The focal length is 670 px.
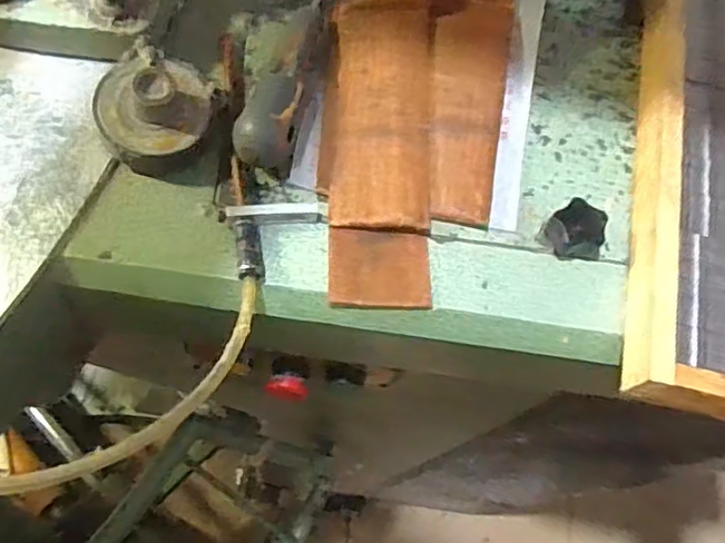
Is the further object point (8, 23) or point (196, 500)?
point (196, 500)

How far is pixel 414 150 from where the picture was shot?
39.5 centimetres

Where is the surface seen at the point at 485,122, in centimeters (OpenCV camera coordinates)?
(7.0, -8.7, 41.1)

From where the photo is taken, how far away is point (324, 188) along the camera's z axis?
38.7cm

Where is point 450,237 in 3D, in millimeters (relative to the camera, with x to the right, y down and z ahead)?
(49, -19, 394)

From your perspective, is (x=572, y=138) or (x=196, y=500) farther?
(x=196, y=500)

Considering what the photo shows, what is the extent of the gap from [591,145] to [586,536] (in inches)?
52.78

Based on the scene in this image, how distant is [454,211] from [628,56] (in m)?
0.18

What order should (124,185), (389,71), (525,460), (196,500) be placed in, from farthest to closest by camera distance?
(196,500), (525,460), (389,71), (124,185)

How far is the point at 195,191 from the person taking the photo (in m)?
0.38

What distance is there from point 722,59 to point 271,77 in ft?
0.98

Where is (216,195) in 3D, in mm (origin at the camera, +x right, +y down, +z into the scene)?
(-85, -44, 380)

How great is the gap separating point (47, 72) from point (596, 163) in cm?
33.6

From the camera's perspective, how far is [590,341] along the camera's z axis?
1.274ft

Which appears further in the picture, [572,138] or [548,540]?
[548,540]

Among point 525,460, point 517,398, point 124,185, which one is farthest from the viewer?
point 525,460

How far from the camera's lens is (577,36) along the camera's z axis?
468mm

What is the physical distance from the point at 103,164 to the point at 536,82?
27.3cm

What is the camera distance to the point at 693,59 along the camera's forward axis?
0.47 metres

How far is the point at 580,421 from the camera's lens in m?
0.70

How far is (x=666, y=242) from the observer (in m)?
0.38

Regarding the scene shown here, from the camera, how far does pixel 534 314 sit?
38.0 centimetres

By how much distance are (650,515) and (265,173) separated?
1.49 meters
